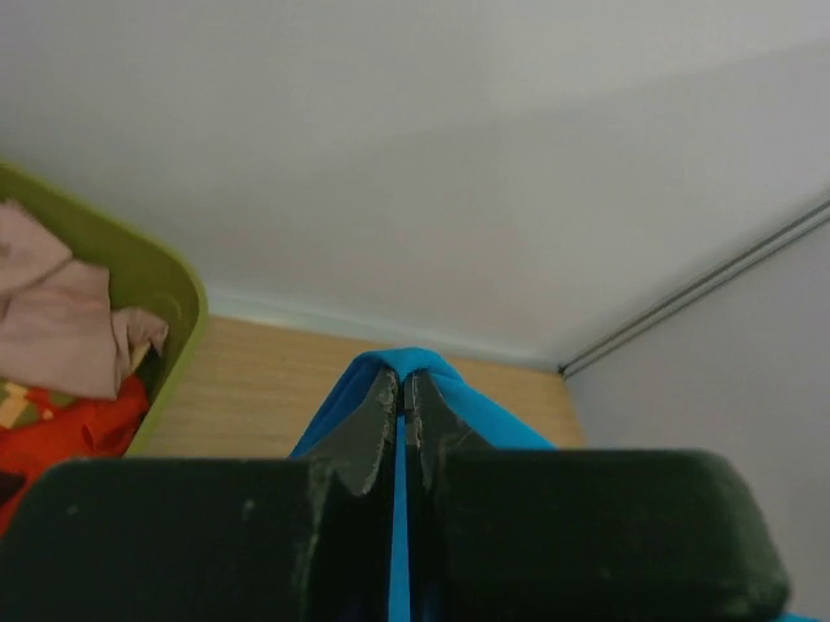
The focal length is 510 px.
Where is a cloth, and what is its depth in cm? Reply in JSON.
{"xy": [65, 344], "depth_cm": 44.1}
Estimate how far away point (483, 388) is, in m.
0.881
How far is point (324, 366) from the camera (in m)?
0.710
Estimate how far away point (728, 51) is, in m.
0.515
